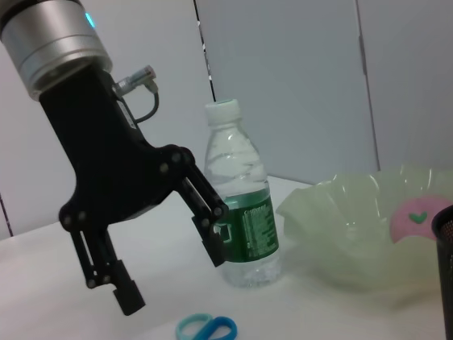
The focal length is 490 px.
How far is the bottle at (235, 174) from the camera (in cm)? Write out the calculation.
Actual size ≈ 17.6 cm
Edge pixels: (223, 101), (254, 286)
Apparent size = √((254 - 223)² + (286 - 101)²) = 188 px
Distance from the camera = focal length × actual size / apparent size = 490 × 17.6 / 188 = 45.9 cm
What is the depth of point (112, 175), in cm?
29.9
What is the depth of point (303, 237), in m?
0.45
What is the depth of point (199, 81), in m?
0.92
